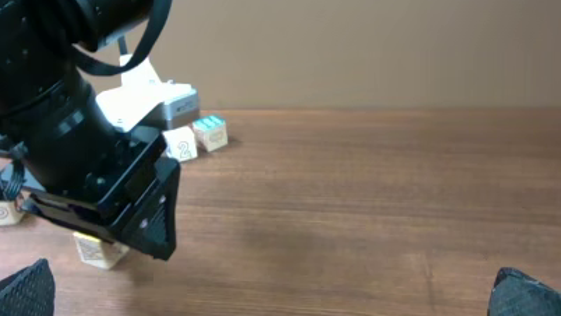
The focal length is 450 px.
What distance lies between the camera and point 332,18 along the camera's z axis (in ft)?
1.89

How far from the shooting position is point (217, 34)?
1.978ft

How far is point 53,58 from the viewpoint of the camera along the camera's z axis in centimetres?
22.8

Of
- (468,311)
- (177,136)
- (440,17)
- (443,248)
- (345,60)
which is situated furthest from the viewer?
(345,60)

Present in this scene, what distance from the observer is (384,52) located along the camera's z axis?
594 millimetres

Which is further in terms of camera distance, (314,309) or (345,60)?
(345,60)

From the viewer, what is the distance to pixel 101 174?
26.4cm

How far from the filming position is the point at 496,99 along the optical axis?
613mm

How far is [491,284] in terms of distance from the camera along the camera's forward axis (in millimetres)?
341

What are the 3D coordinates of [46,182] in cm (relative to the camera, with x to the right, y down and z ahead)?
(-13.6, 1.4, 26.1)

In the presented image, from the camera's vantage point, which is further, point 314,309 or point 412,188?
point 412,188

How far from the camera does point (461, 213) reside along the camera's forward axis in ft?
1.37

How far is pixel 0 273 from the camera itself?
14.73 inches

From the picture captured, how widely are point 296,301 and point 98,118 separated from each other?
0.19 meters

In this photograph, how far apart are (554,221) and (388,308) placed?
186mm

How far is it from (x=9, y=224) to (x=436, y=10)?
1.754 feet

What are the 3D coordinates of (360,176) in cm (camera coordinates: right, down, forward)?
(8.3, 1.9, 47.7)

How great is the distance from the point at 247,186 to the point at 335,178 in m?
0.09

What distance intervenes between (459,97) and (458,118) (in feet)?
0.14

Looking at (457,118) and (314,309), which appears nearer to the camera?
(314,309)

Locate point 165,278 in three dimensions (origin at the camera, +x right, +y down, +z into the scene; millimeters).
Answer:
(-91, 94, 362)

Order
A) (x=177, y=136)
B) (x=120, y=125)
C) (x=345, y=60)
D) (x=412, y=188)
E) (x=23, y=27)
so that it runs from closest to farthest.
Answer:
(x=23, y=27) → (x=120, y=125) → (x=412, y=188) → (x=177, y=136) → (x=345, y=60)

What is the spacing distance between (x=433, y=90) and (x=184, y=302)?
43.8 cm
